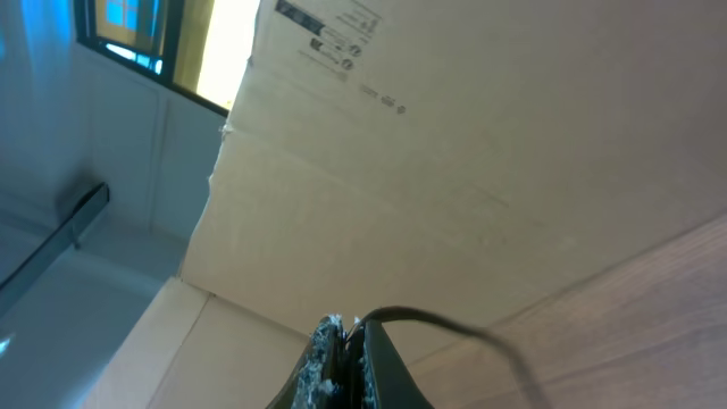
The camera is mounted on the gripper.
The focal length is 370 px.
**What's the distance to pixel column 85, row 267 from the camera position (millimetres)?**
2955 mm

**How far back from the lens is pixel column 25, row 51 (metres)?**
1.95 m

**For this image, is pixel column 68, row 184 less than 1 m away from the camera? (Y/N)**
N

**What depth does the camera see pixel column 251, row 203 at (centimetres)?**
78 cm

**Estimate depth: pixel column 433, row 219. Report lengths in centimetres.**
70 cm

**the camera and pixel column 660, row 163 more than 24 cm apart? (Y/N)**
Y

